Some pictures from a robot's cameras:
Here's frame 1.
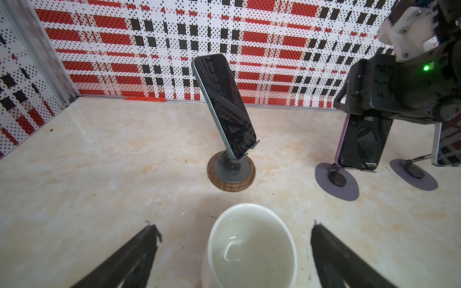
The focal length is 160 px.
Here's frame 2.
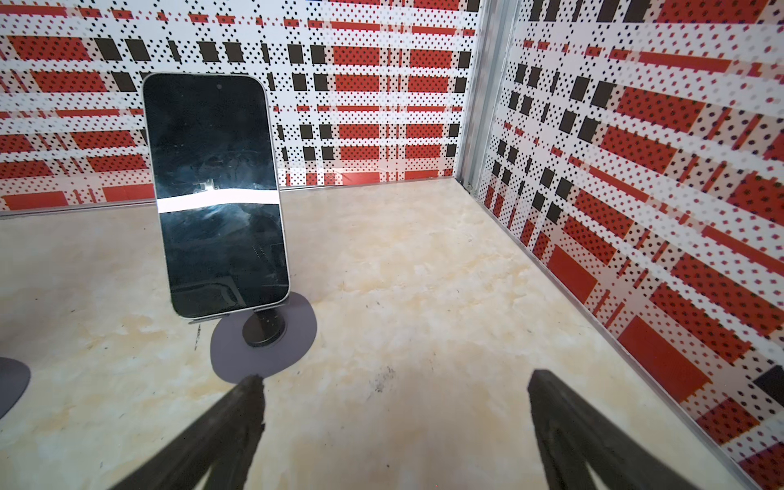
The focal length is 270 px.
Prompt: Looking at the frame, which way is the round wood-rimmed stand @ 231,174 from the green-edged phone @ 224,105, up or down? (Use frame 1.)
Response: Down

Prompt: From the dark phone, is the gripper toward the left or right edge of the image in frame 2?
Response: Right

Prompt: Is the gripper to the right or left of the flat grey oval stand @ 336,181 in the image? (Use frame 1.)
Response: Left

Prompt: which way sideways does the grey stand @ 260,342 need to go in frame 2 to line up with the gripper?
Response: Right

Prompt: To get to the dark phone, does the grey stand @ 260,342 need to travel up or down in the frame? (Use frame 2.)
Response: Up

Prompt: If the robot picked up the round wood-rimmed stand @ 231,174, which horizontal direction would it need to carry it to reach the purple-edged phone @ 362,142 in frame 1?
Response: Right

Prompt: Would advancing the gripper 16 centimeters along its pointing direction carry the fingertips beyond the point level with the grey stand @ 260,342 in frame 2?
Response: Yes

